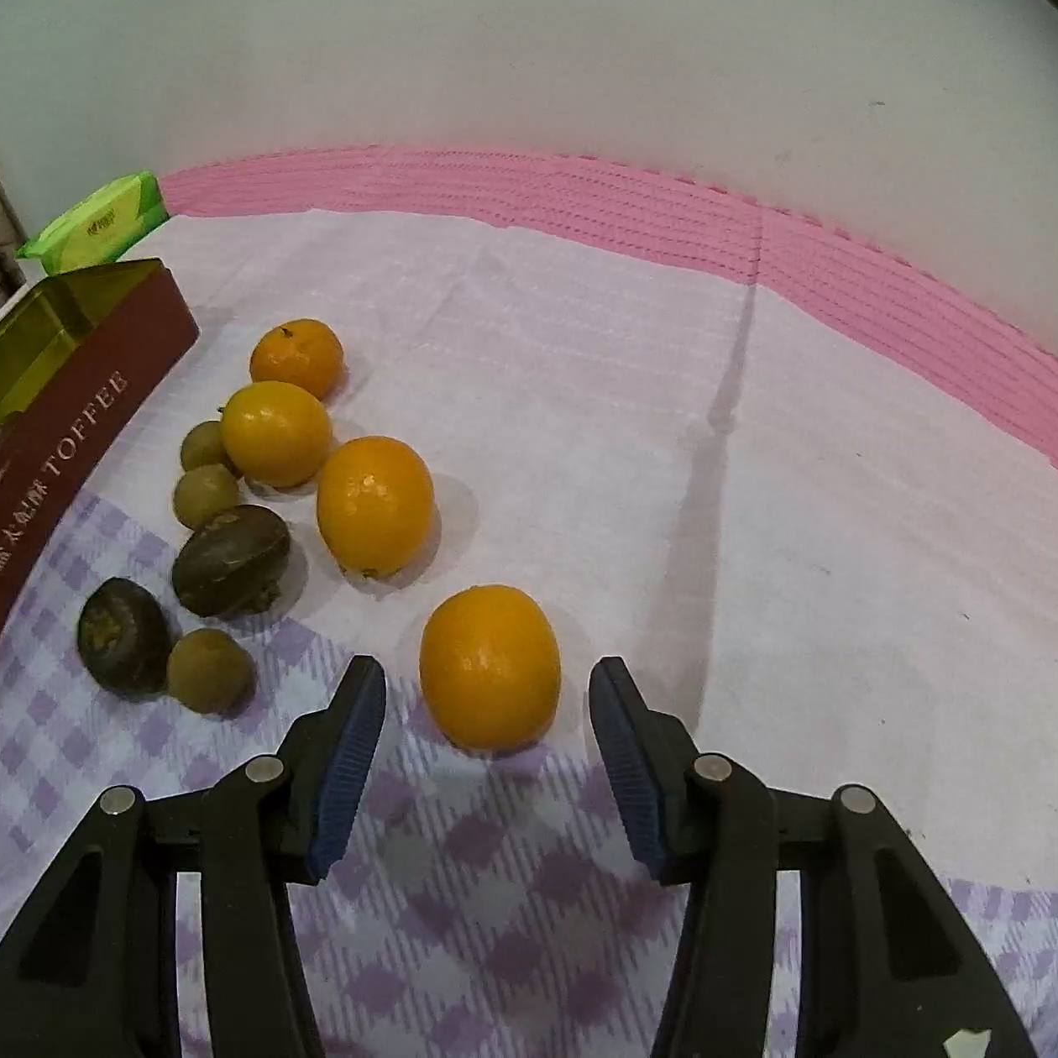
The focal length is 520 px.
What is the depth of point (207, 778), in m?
0.126
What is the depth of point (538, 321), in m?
0.215
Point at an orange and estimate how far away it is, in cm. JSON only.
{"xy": [489, 662], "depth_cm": 11.2}
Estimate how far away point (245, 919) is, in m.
0.045
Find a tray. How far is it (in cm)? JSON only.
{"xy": [44, 479], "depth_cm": 16.7}
